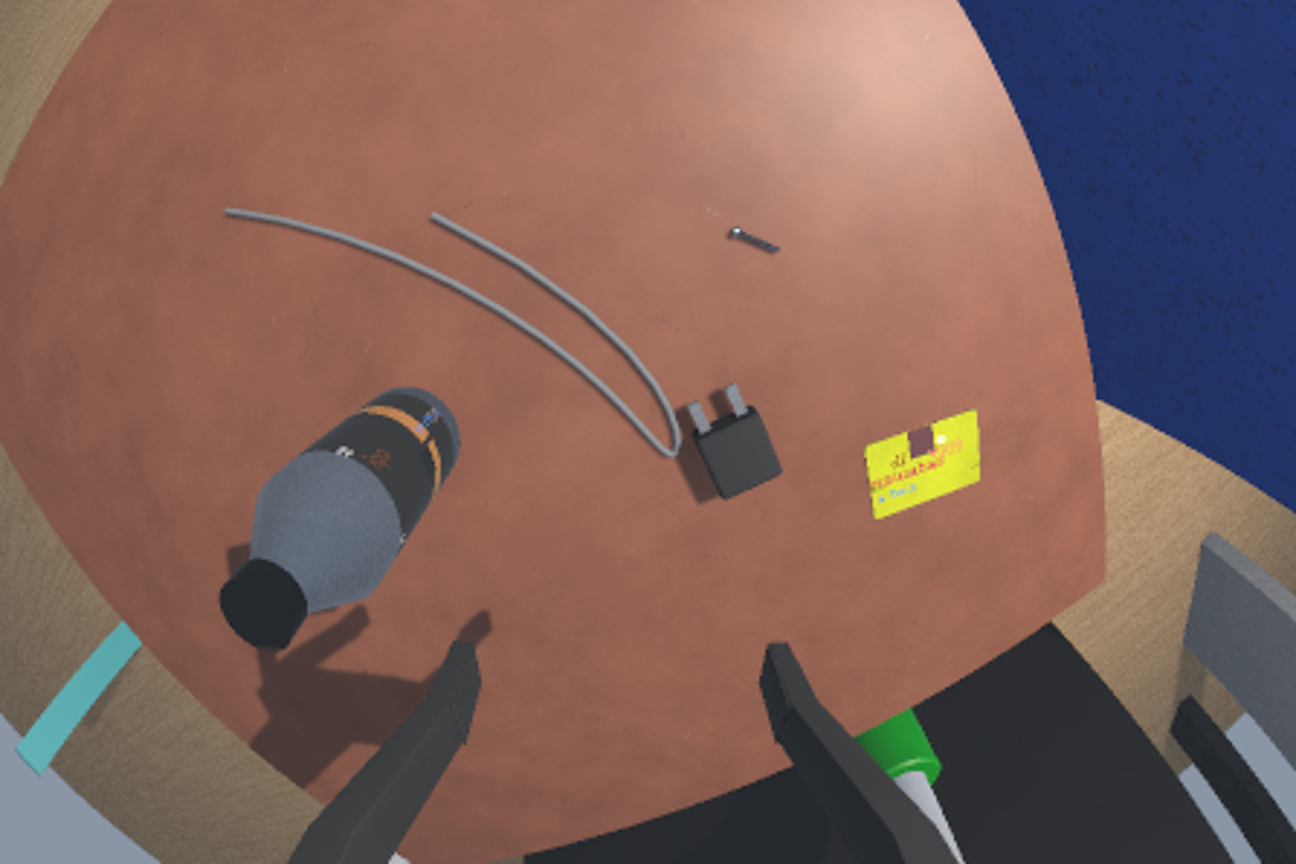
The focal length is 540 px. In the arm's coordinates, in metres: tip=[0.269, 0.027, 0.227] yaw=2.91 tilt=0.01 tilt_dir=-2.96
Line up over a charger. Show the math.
Charger: at (734, 447)
Spot straight below the gripper: (615, 431)
Error right in the picture ≈ 0.063 m
Error up in the picture ≈ -0.002 m
Picture right, in the arm's axes = (cos(yaw), sin(yaw)) = (cos(2.91), sin(2.91)) = (-0.973, 0.230)
Picture up, in the arm's axes = (-sin(yaw), cos(yaw)) = (-0.230, -0.973)
Move = error right · picture right + error up · picture up = 0.063 · (-0.973, 0.230) + (-0.002) · (-0.230, -0.973) = (-0.061, 0.016) m
Target = tip + move = (0.269, 0.027) + (-0.061, 0.016) = (0.208, 0.043) m
Length of the move = √((-0.061)² + 0.016²) = 0.063 m
Already lined up (within 0.02 m)? 0.063 ≥ 0.02, so no
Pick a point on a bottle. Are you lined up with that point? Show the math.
Bottle: at (340, 514)
Spot straight below the gripper: (615, 431)
Error right in the picture ≈ -0.101 m
Error up in the picture ≈ 0.014 m, after correcting for the viewing angle (in raw pixels, the point is below the landing spot)
Picture right, in the arm's axes = (cos(yaw), sin(yaw)) = (cos(2.91), sin(2.91)) = (-0.973, 0.230)
Picture up, in the arm's axes = (-sin(yaw), cos(yaw)) = (-0.230, -0.973)
Move = error right · picture right + error up · picture up = -0.101 · (-0.973, 0.230) + 0.014 · (-0.230, -0.973) = (0.095, -0.037) m
Target = tip + move = (0.269, 0.027) + (0.095, -0.037) = (0.364, -0.010) m
Length of the move = √(0.095² + (-0.037)²) = 0.102 m
Lined up (within 0.02 m)? 0.102 ≥ 0.02, so no
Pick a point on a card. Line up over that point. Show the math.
Card: at (923, 462)
Spot straight below the gripper: (615, 431)
Error right in the picture ≈ 0.197 m
Error up in the picture ≈ -0.013 m
Picture right, in the arm's axes = (cos(yaw), sin(yaw)) = (cos(2.91), sin(2.91)) = (-0.973, 0.230)
Picture up, in the arm's axes = (-sin(yaw), cos(yaw)) = (-0.230, -0.973)
Move = error right · picture right + error up · picture up = 0.197 · (-0.973, 0.230) + (-0.013) · (-0.230, -0.973) = (-0.189, 0.058) m
Target = tip + move = (0.269, 0.027) + (-0.189, 0.058) = (0.080, 0.085) m
Length of the move = √((-0.189)² + 0.058²) = 0.198 m
Already lined up (within 0.02 m)? 0.198 ≥ 0.02, so no
